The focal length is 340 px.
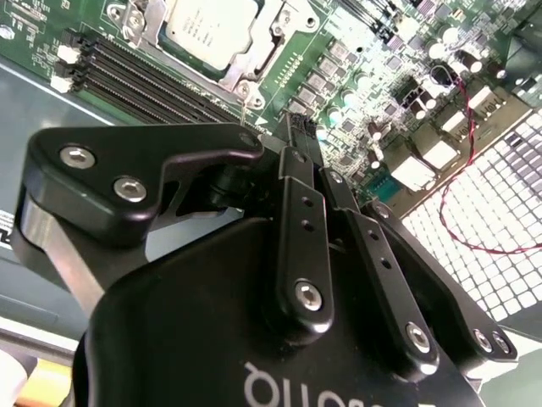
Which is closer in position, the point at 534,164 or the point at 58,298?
the point at 58,298

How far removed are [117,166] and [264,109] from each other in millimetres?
153

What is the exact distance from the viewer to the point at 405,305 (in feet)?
0.266

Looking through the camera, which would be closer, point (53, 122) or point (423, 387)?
point (423, 387)

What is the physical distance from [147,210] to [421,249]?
0.304ft

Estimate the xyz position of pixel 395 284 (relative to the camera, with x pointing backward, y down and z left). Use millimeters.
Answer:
(-87, 21, -33)

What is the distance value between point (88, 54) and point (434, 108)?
21.2 centimetres

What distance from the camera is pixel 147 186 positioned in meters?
0.078

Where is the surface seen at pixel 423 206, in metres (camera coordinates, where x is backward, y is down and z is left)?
(-0.212, 0.003, -0.098)

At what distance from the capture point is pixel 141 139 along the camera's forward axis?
90 mm

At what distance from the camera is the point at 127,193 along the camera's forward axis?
0.074m

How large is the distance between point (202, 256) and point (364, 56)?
17.0 cm

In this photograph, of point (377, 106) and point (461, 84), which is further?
point (377, 106)

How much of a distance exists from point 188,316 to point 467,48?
21.1 centimetres

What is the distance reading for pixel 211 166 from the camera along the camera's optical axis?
0.111m

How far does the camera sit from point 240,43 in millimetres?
188

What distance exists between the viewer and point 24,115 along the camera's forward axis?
18.8 cm

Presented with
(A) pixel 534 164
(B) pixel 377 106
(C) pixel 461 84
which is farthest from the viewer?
(B) pixel 377 106

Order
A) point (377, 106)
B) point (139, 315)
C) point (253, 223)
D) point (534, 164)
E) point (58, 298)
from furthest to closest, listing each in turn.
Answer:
1. point (377, 106)
2. point (534, 164)
3. point (58, 298)
4. point (253, 223)
5. point (139, 315)

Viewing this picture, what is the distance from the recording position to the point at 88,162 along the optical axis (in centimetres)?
7.5

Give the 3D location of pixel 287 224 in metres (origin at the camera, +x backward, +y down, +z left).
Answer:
(-0.087, 0.006, -0.005)

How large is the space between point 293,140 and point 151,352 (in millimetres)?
110

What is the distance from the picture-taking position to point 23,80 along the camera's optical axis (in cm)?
20.5
